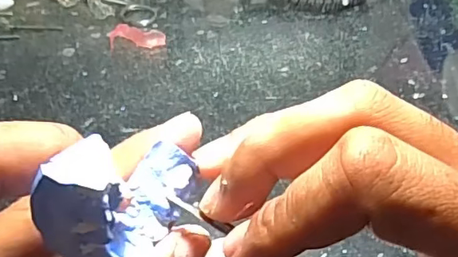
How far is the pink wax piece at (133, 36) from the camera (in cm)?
40.7
